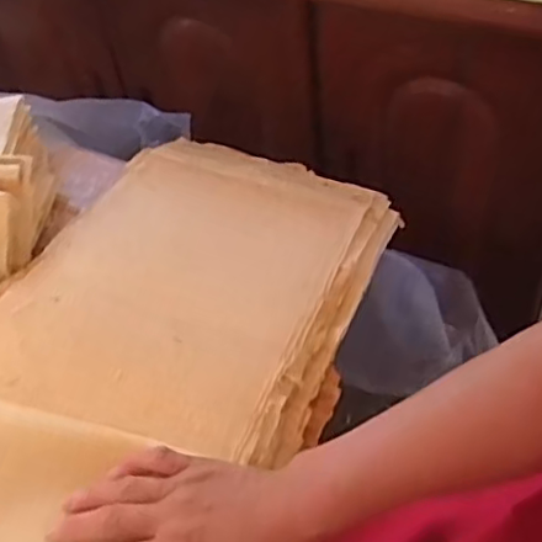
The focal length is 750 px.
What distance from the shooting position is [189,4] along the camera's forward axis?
2.890ft

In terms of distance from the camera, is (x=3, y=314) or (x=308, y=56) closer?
(x=3, y=314)

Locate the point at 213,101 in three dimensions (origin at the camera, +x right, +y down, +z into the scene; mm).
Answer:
(-80, -237, 1026)

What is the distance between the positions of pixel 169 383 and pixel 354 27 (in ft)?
1.42

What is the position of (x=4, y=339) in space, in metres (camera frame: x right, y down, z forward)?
(-0.228, 0.056, 0.654)

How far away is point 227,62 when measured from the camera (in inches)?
37.40

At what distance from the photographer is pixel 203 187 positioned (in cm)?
78.2

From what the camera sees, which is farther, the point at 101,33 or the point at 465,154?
the point at 101,33

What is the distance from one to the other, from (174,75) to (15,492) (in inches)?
24.62

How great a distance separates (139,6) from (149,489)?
0.63 metres

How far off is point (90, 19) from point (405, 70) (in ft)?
1.46

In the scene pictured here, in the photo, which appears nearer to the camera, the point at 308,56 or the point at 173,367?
the point at 173,367

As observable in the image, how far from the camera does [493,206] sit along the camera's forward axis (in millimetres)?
949

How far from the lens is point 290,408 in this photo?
0.63m

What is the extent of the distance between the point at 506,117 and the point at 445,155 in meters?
0.11

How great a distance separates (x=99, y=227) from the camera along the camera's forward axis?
747 mm

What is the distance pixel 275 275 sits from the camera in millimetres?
709

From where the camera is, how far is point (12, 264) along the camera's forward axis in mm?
729

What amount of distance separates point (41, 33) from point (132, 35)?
0.18 metres

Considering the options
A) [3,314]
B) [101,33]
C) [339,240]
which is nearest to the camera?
[3,314]

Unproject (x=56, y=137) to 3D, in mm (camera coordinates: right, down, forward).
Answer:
(-257, -161, 884)

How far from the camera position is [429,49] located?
0.79m

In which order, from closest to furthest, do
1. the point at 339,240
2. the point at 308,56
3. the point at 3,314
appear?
1. the point at 3,314
2. the point at 339,240
3. the point at 308,56
